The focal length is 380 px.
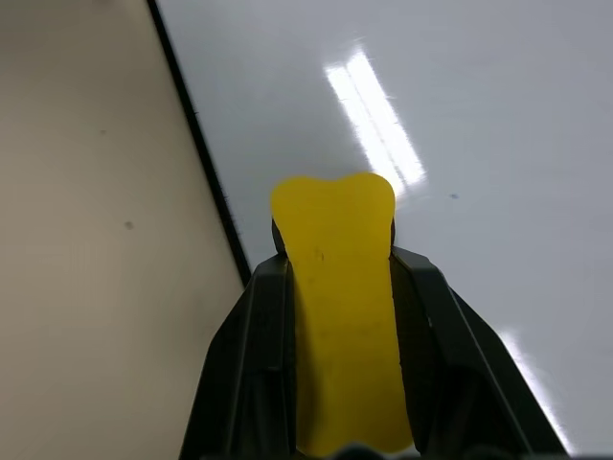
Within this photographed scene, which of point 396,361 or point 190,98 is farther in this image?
point 190,98

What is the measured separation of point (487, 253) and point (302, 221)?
63mm

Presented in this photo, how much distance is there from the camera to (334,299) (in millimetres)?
87

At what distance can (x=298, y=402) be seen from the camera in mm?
80

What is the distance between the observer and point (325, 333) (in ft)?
0.276

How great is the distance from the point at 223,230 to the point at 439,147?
7.8 cm

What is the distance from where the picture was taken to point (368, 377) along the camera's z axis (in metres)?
0.080

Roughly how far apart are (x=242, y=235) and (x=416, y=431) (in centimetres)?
8.2

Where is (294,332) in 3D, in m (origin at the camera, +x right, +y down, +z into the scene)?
(-0.001, 0.021, 0.079)

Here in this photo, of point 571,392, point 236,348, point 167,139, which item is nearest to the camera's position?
point 236,348

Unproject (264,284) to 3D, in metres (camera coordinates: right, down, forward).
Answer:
(-0.008, 0.011, 0.079)

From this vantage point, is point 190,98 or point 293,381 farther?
point 190,98

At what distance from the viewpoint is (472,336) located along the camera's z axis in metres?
0.066

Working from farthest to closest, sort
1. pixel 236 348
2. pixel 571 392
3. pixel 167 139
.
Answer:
1. pixel 167 139
2. pixel 571 392
3. pixel 236 348

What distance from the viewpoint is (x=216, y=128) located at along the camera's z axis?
139 mm

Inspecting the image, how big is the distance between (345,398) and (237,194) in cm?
8.0

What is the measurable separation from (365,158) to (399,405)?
0.080 meters

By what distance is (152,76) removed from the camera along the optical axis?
146mm

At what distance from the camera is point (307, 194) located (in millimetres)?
99

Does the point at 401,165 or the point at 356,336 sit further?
the point at 401,165

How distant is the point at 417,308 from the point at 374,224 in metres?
0.028

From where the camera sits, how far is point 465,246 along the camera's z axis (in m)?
0.120

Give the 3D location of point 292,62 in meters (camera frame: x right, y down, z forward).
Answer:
(-0.003, -0.061, 0.138)
